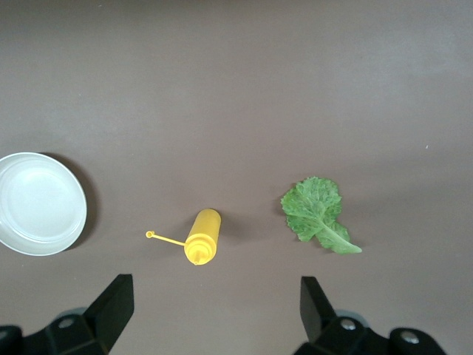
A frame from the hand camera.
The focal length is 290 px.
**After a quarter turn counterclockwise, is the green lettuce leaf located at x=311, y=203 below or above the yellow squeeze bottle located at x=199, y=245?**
above

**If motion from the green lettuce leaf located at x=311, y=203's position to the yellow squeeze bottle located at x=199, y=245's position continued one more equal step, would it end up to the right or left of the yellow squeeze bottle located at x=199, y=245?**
left

